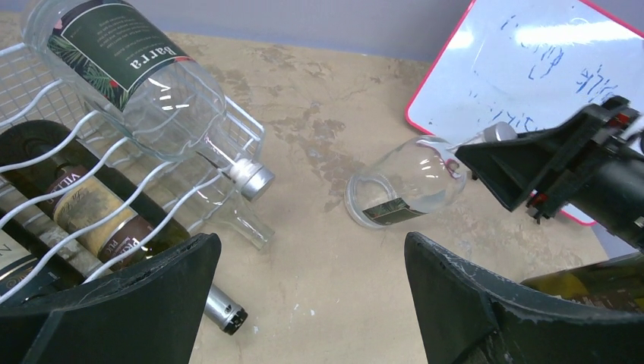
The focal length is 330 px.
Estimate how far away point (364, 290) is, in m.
0.440
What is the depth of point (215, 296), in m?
0.328
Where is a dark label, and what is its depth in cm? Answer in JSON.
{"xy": [105, 41], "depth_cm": 25.2}
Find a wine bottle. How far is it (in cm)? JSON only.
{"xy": [602, 284], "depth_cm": 40.2}
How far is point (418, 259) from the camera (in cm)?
12.7
